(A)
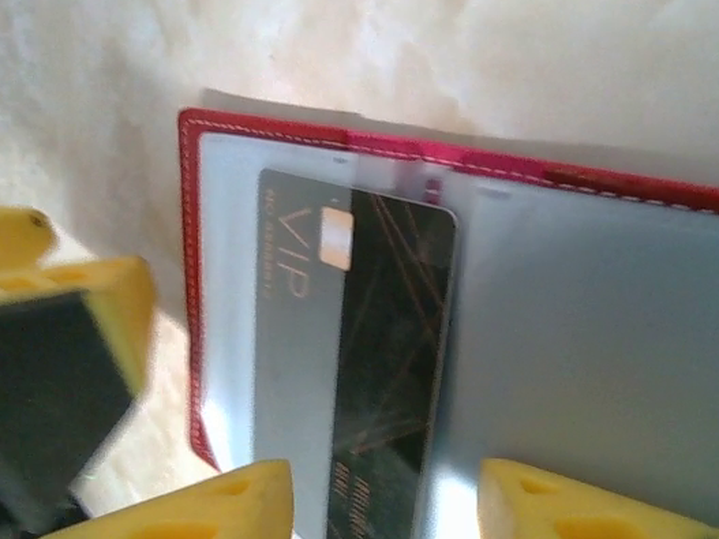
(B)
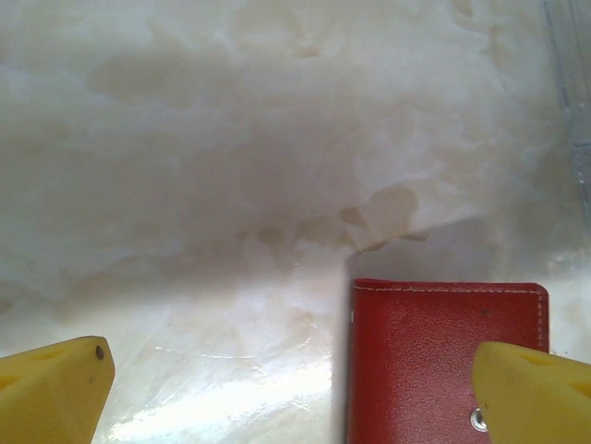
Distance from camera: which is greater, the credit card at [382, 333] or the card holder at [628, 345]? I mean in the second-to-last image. The credit card, by depth.
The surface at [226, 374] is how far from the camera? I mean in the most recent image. Close to 5.6 inches.
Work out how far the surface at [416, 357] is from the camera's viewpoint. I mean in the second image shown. I'd estimate 5.5 inches.
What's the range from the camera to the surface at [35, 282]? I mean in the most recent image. Maybe 4.7 inches.
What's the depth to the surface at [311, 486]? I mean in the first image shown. 5.1 inches, roughly.
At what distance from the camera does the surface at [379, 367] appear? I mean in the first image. Maybe 4.2 inches.
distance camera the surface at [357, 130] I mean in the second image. Close to 6.2 inches.
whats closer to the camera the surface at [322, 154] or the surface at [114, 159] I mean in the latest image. The surface at [114, 159] is closer to the camera.
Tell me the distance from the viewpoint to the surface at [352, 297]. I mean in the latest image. About 6.2 inches from the camera.
